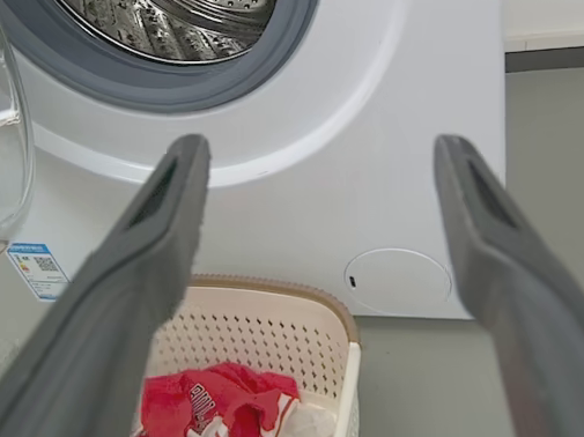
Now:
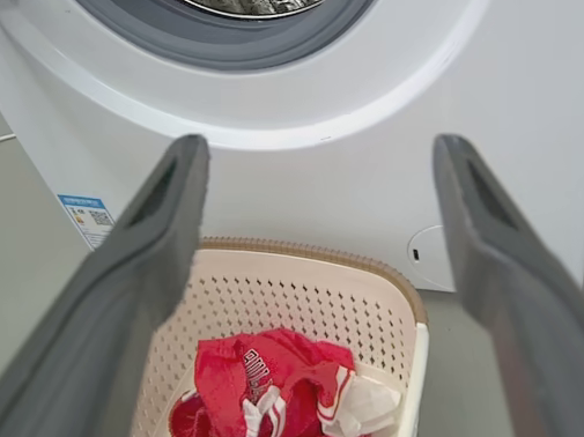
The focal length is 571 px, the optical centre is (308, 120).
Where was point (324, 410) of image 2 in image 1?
[265, 435]
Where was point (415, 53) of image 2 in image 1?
[338, 92]
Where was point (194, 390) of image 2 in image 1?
[141, 428]
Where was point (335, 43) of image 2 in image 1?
[268, 83]
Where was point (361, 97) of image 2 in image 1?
[292, 133]
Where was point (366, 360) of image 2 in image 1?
[308, 387]
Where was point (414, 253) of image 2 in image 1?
[351, 280]
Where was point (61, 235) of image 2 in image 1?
[6, 284]
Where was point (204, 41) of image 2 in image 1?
[144, 85]
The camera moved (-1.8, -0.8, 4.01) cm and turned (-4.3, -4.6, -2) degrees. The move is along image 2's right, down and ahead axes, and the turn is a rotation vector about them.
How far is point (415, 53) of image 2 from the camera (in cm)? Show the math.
Match in image 1: (338, 92)
Lens distortion: small
Corrected for the turn = (338, 92) rotated by (4.3, 4.6, 2) degrees = (386, 50)
Parallax in x = 386 - 415 = -29 px
Pixels from centre = 386 - 308 = 78 px
Depth = (focal length × move right - pixels from centre × move ahead) / parallax = (571 × (-1.8) - 78 × 4.01) / (-29) = (-1027.8 - 312.78) / (-29) = -1340.58 / (-29) = 46.2 cm
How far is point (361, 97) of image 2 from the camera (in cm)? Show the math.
Match in image 1: (292, 133)
Lens distortion: small
Corrected for the turn = (292, 133) rotated by (4.3, 4.6, 2) degrees = (338, 90)
Parallax in x = 338 - 361 = -23 px
Pixels from centre = 338 - 308 = 30 px
Depth = (focal length × move right - pixels from centre × move ahead) / parallax = (571 × (-1.8) - 30 × 4.01) / (-23) = (-1027.8 - 120.3) / (-23) = -1148.1 / (-23) = 49.9 cm
